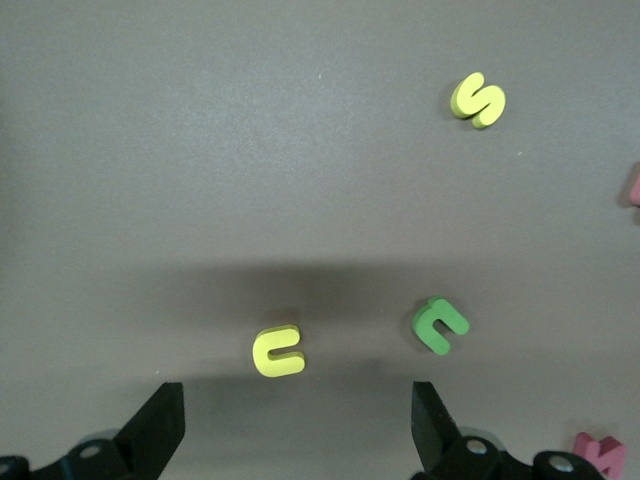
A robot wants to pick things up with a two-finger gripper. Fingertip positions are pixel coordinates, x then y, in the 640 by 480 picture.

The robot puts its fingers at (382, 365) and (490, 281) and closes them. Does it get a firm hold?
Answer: Yes

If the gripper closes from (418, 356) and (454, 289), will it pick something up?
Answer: Yes

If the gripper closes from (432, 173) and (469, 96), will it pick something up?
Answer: No

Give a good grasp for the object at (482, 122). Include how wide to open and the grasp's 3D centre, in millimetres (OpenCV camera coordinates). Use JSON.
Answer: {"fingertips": [[455, 140], [493, 64]], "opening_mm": 42, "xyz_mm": [75, -70, 190]}

